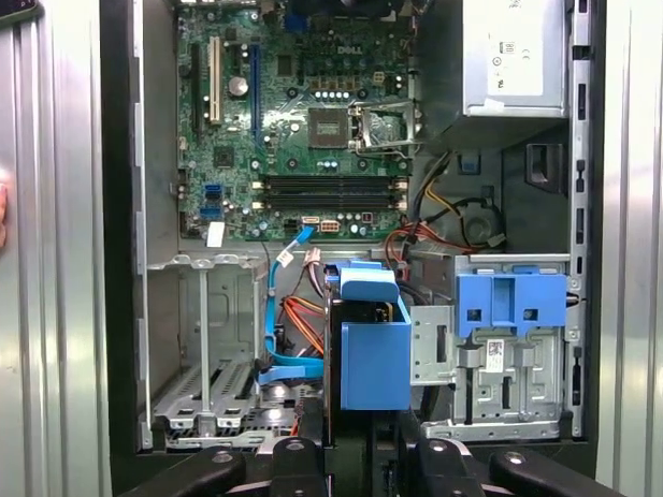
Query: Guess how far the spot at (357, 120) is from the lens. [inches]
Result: Somewhere near 17.7 in.
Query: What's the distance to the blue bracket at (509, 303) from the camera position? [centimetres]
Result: That's 31.4 cm.
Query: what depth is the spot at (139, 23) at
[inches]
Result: It's 11.6 in away.
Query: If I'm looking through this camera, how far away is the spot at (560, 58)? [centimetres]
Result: About 31.8 cm from the camera.
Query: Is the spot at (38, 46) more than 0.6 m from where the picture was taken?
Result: no
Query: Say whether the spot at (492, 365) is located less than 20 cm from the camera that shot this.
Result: no
